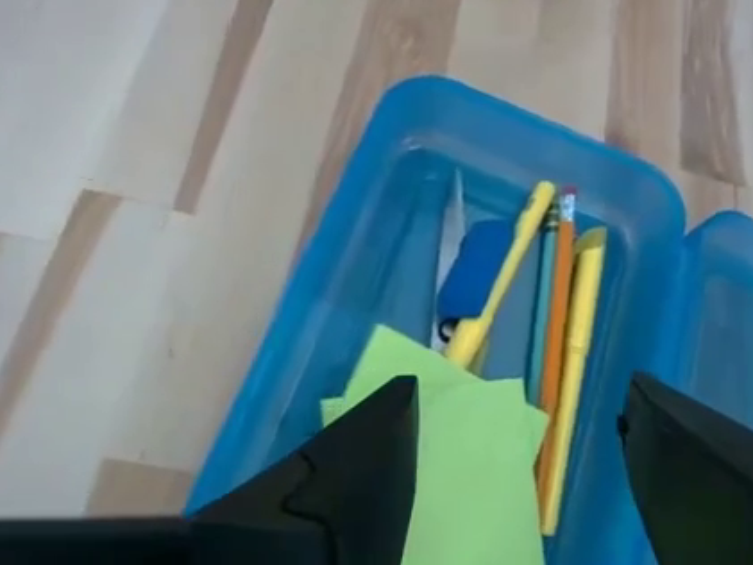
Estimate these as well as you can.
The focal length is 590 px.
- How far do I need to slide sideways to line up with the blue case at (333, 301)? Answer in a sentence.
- Centering the tool tip on the blue case at (333, 301) calls for a sideways translation of 6.4 centimetres to the left.
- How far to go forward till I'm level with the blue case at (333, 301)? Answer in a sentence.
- The axial distance from the jaws to the blue case at (333, 301) is 12.9 centimetres.
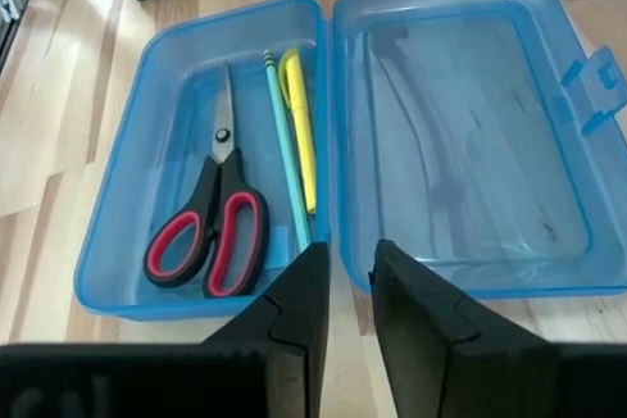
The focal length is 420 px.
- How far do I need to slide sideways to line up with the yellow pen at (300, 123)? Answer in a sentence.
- Centering the tool tip on the yellow pen at (300, 123) calls for a sideways translation of 1.7 centimetres to the left.
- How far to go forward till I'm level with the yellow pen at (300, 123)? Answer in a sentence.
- The axial distance from the jaws to the yellow pen at (300, 123) is 17.2 centimetres.
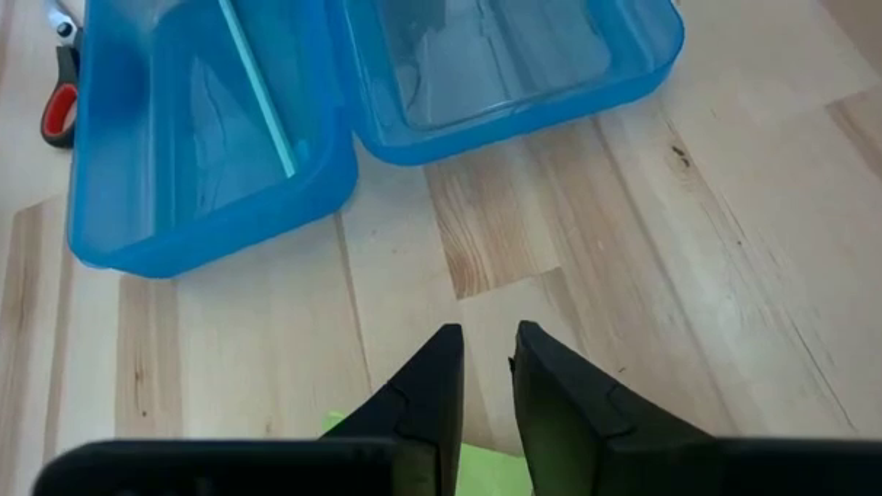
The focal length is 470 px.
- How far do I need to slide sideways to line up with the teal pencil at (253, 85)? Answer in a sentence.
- Centering the tool tip on the teal pencil at (253, 85) calls for a sideways translation of 11.3 centimetres to the left.
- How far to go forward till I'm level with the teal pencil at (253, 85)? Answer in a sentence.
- The axial distance from the jaws to the teal pencil at (253, 85) is 18.3 centimetres.
